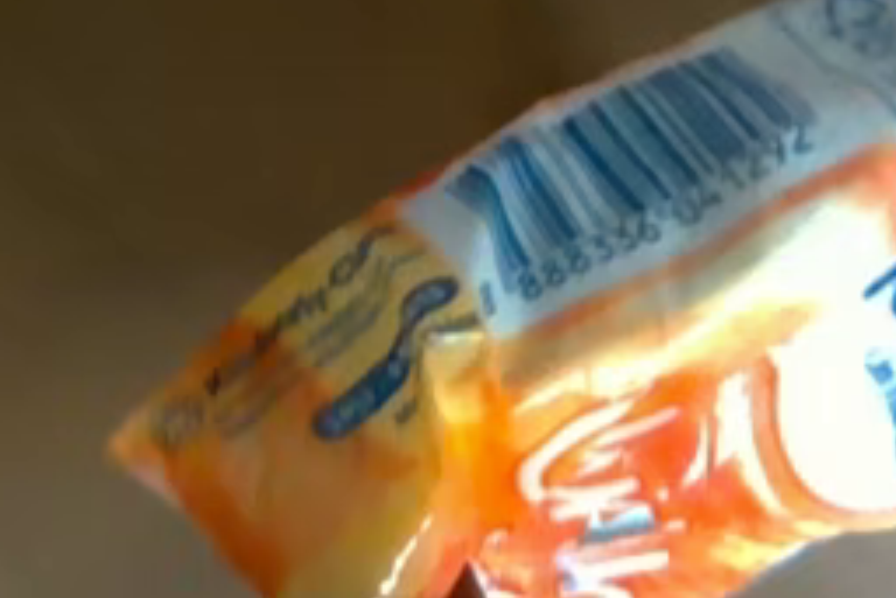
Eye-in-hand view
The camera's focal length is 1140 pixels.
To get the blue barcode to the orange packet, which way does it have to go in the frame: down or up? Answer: down
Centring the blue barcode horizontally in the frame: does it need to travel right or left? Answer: left
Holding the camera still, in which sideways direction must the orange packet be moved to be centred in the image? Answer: left
